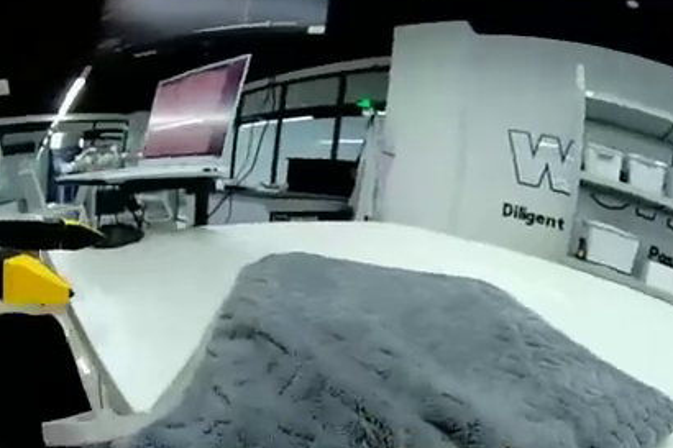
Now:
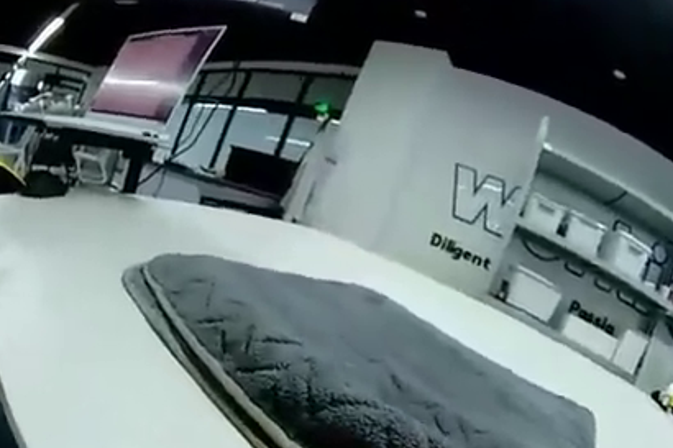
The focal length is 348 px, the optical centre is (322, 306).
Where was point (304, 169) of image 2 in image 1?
[364, 167]
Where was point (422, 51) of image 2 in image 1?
[443, 26]
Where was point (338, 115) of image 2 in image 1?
[383, 107]
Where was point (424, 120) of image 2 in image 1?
[466, 93]
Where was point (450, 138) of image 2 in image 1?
[496, 106]
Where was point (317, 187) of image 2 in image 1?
[381, 182]
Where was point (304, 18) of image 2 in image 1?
[322, 29]
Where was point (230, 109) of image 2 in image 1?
[276, 123]
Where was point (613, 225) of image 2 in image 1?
[671, 161]
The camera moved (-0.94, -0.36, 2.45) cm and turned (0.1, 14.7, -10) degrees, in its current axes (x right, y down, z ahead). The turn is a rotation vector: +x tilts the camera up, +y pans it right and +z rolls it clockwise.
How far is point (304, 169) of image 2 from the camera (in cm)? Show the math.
Match in image 1: (364, 167)
Lens distortion: too large to triangulate
Depth by eye ≈ 268.8 cm
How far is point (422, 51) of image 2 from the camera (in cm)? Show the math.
Match in image 1: (443, 26)
Lens distortion: too large to triangulate
Depth by eye ≈ 238.9 cm
